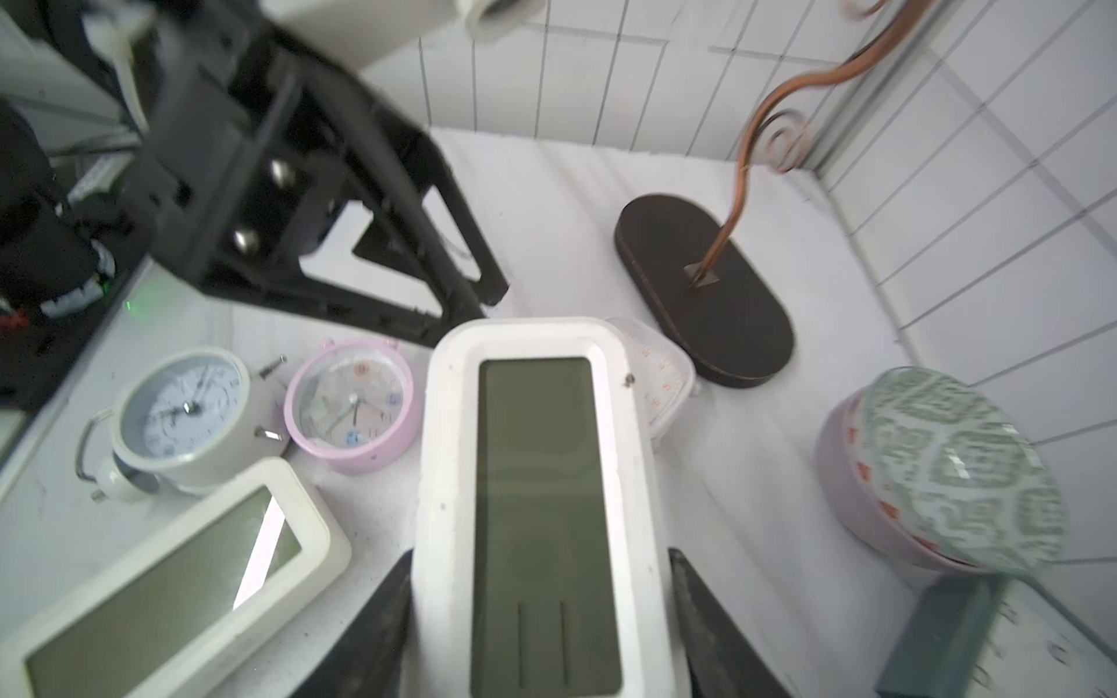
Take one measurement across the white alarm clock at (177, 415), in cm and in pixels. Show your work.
True span ~ 7.9 cm
Opposite edges: (171, 356), (186, 492)
Span in pixels = sqrt((186 - 171)**2 + (492 - 356)**2) = 137 px
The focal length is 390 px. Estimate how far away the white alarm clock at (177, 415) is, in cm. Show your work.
Distance from the camera = focal length * true span / span in pixels = 390 * 7.9 / 137 = 22.5 cm
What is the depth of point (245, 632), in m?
0.19
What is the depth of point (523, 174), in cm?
46.0
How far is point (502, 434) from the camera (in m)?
0.09
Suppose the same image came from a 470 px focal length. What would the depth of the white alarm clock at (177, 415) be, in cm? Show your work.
Distance from the camera = focal length * true span / span in pixels = 470 * 7.9 / 137 = 27.1 cm
